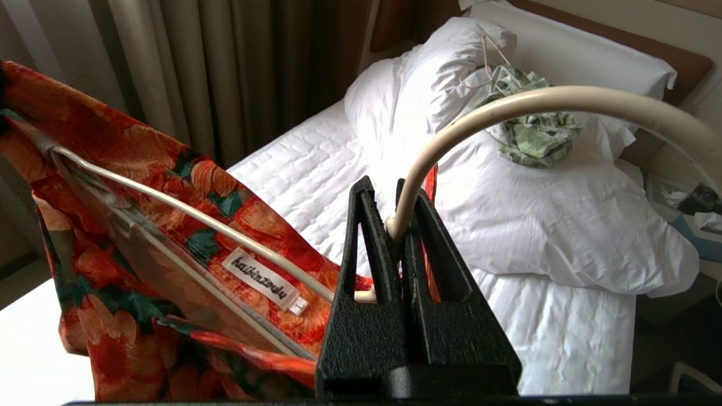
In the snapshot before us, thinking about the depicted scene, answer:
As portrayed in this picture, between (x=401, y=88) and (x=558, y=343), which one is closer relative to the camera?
(x=558, y=343)

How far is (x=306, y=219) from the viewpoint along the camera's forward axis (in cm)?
100.7

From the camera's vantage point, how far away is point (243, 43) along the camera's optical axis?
64.77 inches

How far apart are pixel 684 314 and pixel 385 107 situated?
1.450 metres

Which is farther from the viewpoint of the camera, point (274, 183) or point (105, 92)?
point (105, 92)

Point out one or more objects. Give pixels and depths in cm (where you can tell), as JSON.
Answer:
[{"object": "white label", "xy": [264, 280]}, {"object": "hanger", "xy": [507, 107]}, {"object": "white duvet", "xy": [542, 220], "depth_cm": 87.9}]

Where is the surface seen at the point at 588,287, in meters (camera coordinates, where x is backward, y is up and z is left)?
(-0.965, -0.220, -0.607)

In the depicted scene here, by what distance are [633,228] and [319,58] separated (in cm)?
165.6

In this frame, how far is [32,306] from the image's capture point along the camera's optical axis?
0.735 metres

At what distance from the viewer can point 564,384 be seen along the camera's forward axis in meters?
0.778

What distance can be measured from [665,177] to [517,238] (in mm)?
1020

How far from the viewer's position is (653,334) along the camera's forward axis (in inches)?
57.95

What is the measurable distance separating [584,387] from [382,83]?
1.009 metres

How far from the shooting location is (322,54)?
1.986 metres

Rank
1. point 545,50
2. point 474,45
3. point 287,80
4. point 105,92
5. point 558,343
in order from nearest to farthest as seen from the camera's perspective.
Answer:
point 558,343 < point 474,45 < point 545,50 < point 105,92 < point 287,80

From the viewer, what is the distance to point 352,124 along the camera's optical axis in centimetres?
128.9

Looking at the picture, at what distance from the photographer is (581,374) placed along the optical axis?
800mm

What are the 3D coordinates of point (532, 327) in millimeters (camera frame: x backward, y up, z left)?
(-868, -294, -410)
